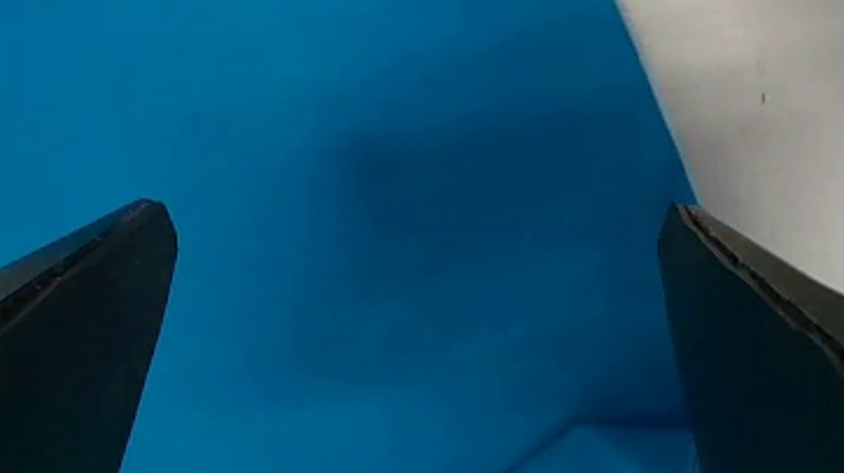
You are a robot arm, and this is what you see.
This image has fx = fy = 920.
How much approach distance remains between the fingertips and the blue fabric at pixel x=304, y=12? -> roughly 0.067 m
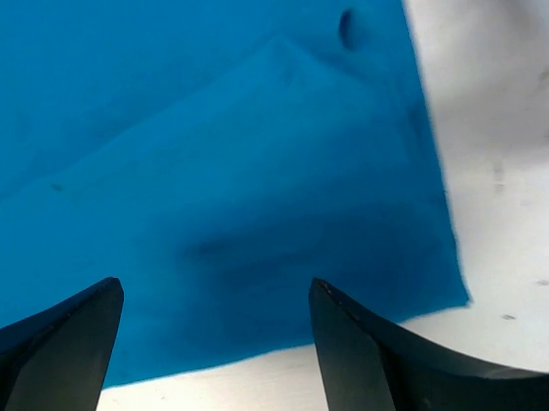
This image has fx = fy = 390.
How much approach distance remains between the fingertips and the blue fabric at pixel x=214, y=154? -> roughly 0.070 m
